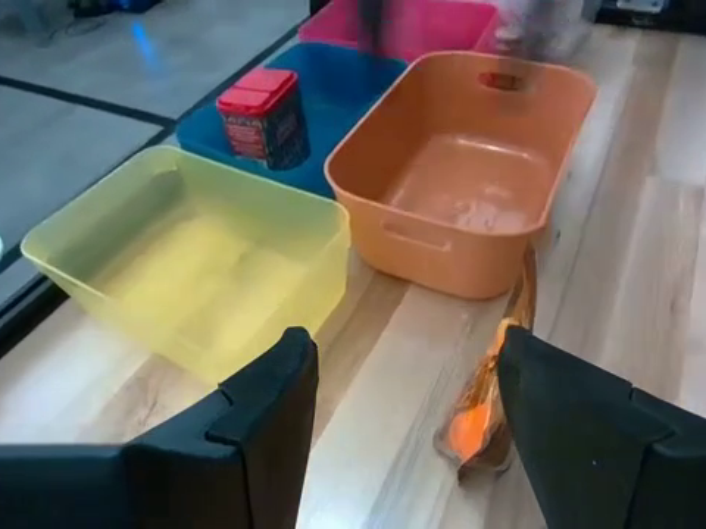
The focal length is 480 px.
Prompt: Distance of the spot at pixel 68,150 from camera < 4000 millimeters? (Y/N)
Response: Y

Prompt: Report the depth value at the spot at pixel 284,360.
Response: around 86 millimeters

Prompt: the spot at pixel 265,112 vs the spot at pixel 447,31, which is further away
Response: the spot at pixel 447,31

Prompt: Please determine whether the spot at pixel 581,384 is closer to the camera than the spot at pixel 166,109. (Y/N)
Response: Y

